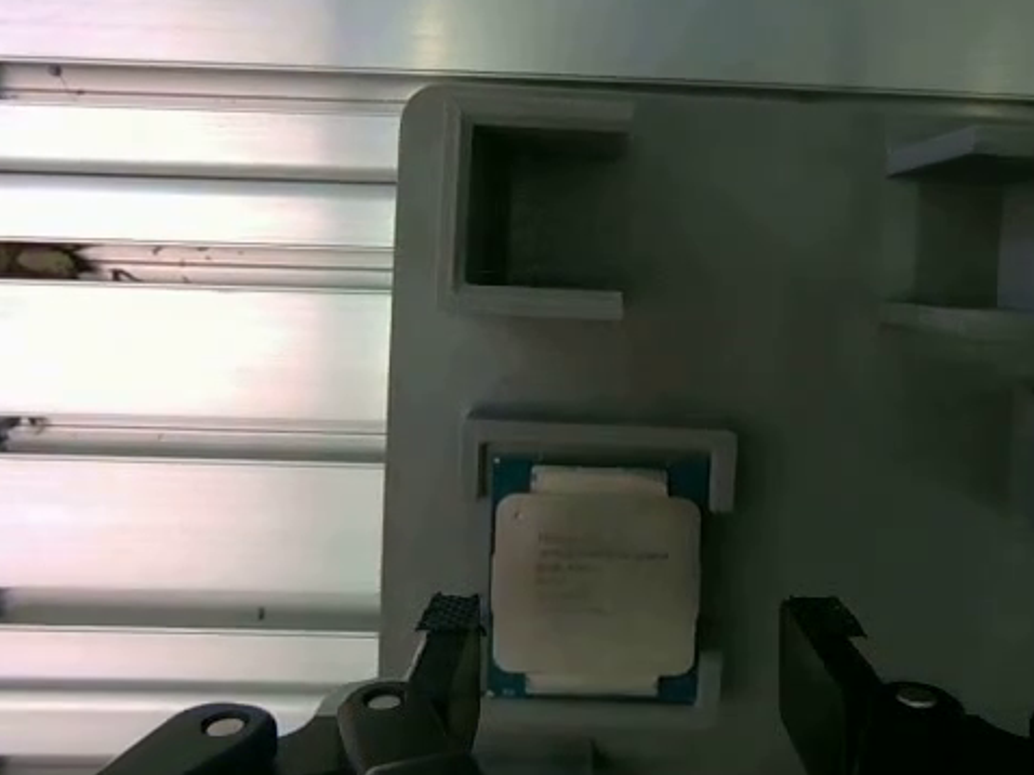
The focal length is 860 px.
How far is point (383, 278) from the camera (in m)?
0.20
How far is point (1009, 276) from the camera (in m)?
0.19
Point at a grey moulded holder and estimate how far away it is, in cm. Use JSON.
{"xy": [535, 211], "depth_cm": 18.8}
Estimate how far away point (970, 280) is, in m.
0.19
